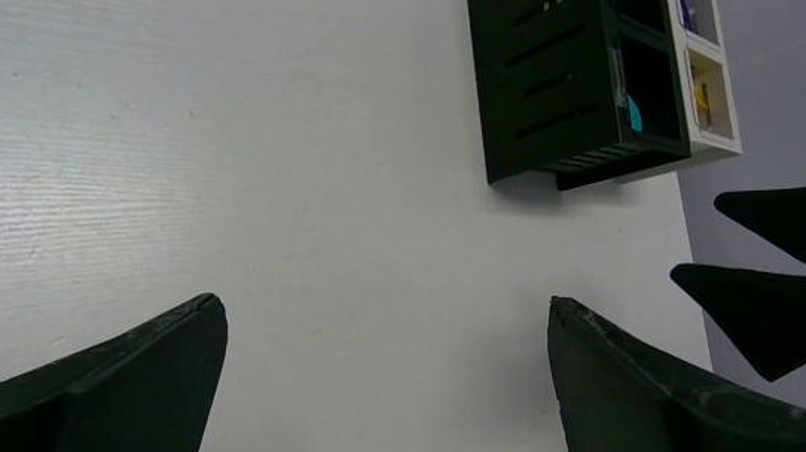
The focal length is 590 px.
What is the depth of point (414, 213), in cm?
45.0
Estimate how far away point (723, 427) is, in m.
0.068
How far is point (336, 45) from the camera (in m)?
0.428
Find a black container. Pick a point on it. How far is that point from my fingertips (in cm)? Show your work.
Where the fingertips would meet: pixel (384, 309), depth ≈ 14.9 cm
Black container: pixel (570, 23), depth ≈ 44.1 cm
Forward = object depth − fingertip depth = 44.1 − 14.9 = 29.2 cm
Right of the fingertips ≈ 13.0 cm
Down from the fingertips ≈ -18.4 cm
Distance = √(forward² + right² + down²) = √(29.2² + 13.0² + (-18.4)²) = 36.9 cm
